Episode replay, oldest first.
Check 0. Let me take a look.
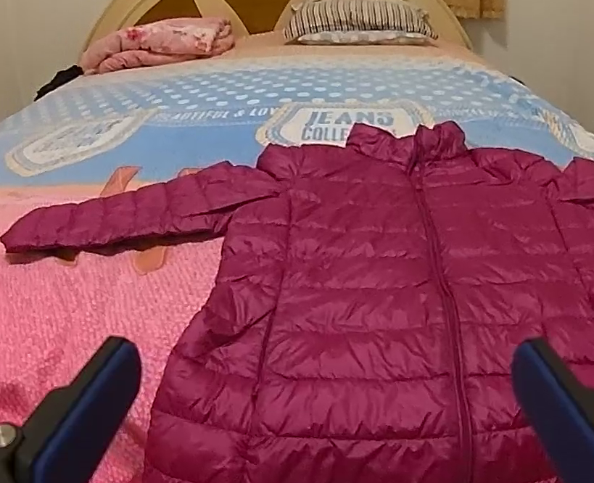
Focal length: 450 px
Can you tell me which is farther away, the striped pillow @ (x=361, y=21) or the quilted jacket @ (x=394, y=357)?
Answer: striped pillow
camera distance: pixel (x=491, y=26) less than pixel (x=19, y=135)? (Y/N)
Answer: N
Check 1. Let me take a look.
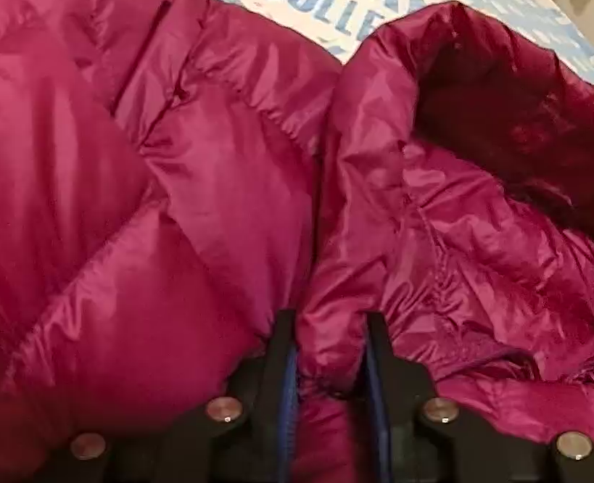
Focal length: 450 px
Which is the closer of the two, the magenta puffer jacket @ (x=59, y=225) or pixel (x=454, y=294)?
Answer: magenta puffer jacket @ (x=59, y=225)
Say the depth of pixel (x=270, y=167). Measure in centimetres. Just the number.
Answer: 11.9
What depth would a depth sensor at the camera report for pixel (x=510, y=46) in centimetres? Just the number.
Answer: 13.1
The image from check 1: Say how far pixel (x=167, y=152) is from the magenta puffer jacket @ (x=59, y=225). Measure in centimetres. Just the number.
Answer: 3.7
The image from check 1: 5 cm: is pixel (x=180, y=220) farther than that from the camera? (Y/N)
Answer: Y
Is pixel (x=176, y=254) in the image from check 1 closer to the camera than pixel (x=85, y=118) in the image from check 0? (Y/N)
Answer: Y
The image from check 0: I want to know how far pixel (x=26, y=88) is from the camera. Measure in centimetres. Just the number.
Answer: 203.0
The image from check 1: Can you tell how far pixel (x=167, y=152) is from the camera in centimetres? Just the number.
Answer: 10.9
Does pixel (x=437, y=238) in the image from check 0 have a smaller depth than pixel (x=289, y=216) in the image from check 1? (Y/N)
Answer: N
